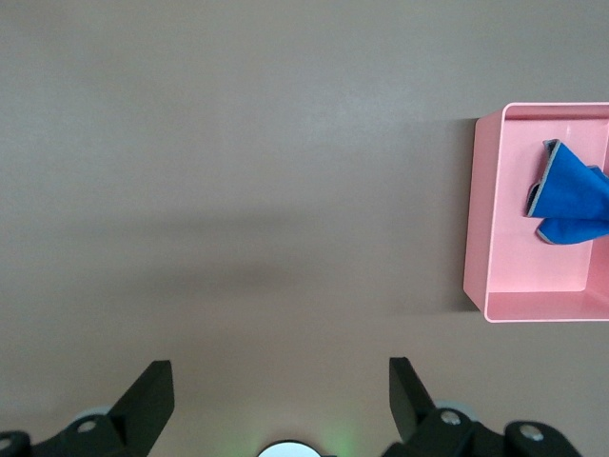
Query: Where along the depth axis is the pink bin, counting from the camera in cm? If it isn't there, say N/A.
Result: 57.1 cm.
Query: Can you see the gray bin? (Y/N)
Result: N.
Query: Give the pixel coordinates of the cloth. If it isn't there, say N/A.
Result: 576,195
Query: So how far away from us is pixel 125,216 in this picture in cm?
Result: 62.7 cm.
